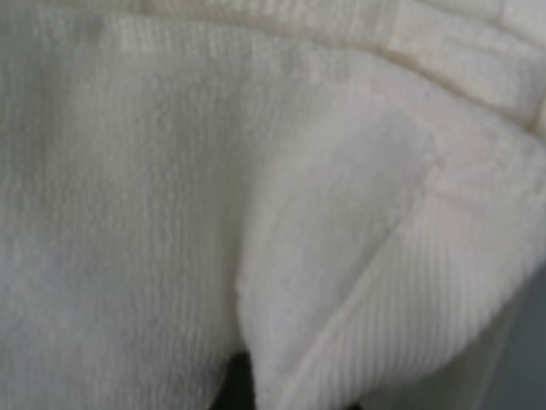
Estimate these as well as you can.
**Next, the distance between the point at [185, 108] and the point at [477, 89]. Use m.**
0.049m or so.

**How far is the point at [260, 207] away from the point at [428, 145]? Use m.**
Best guess: 0.030m.

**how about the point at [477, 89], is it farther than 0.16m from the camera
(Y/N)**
N

